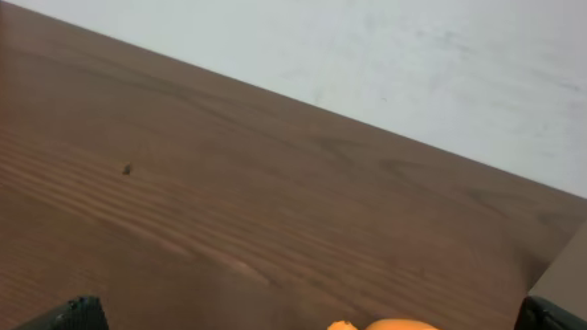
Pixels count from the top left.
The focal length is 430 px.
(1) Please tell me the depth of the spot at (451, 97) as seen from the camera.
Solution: 573 millimetres.
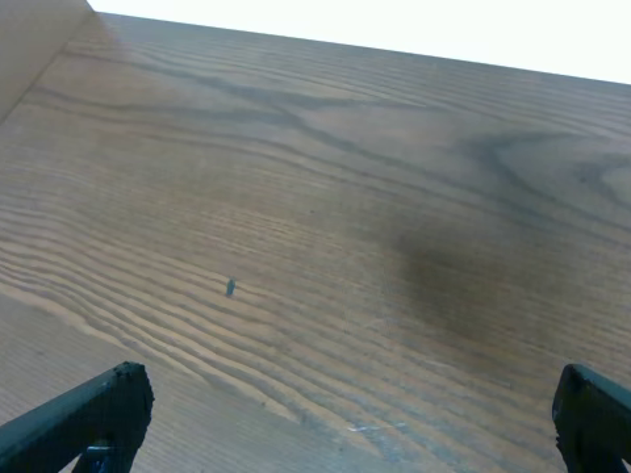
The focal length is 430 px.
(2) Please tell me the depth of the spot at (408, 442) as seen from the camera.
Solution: 274 millimetres.
